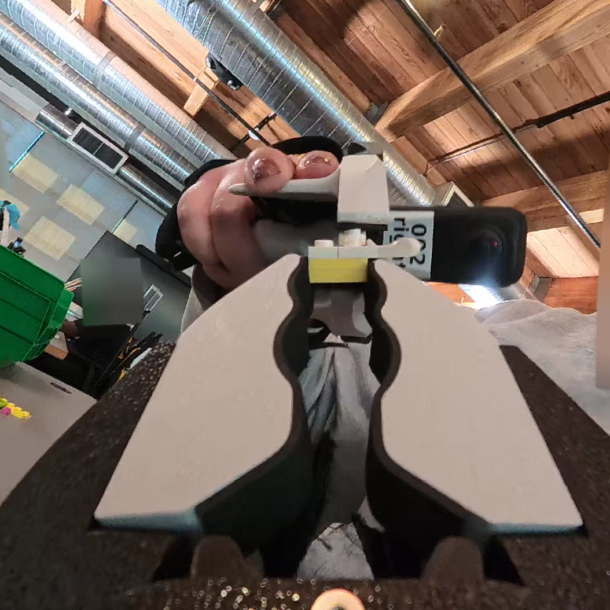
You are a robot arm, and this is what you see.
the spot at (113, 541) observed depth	63 millimeters
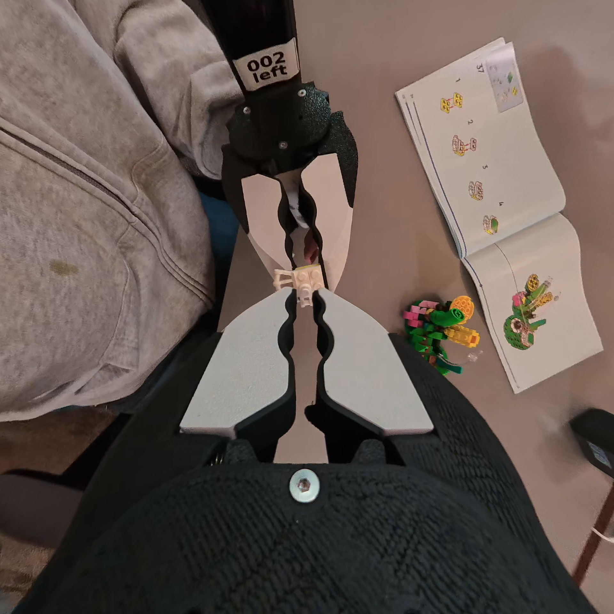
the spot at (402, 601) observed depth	37 millimeters
